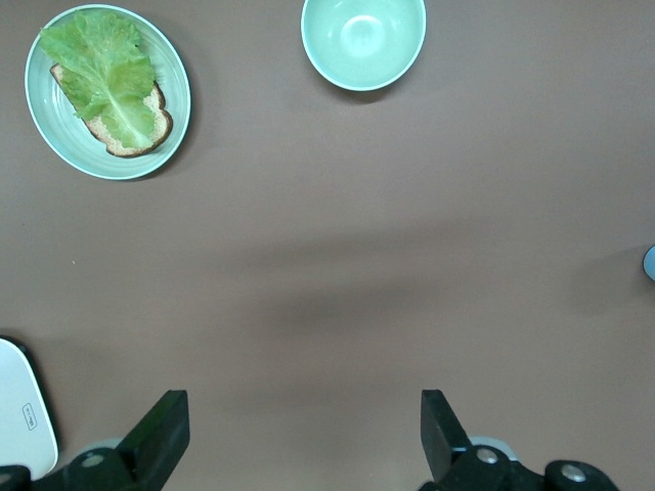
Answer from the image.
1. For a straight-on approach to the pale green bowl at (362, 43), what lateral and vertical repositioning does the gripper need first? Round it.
5 cm right, then 28 cm up
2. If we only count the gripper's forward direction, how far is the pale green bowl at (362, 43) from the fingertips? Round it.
33 cm
